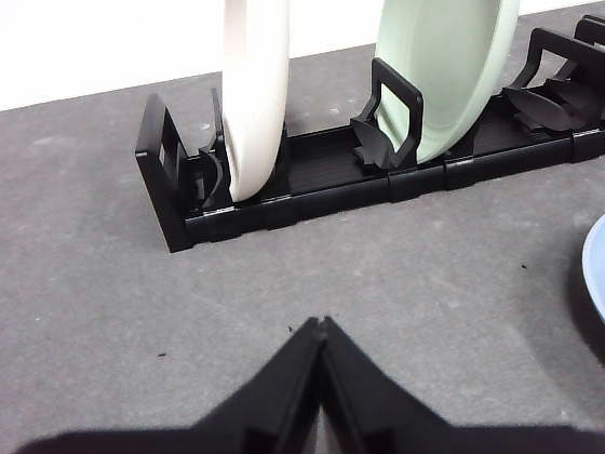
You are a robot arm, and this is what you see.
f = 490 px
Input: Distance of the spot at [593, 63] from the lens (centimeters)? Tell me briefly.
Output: Looking through the camera, the spot at [593, 63] is about 37.0 centimeters away.
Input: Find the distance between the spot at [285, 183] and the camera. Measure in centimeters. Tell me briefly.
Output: Along the camera's viewing axis, the spot at [285, 183] is 35.6 centimeters out.
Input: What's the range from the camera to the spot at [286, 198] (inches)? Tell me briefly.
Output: Measured from the camera, the spot at [286, 198] is 13.9 inches away.
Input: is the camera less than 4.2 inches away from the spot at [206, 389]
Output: No.
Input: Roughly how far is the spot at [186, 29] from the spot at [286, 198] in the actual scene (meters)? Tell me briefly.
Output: The real-world distance between the spot at [186, 29] and the spot at [286, 198] is approximately 0.417 meters.
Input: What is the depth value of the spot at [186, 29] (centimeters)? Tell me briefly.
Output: Measured from the camera, the spot at [186, 29] is 66.3 centimeters away.
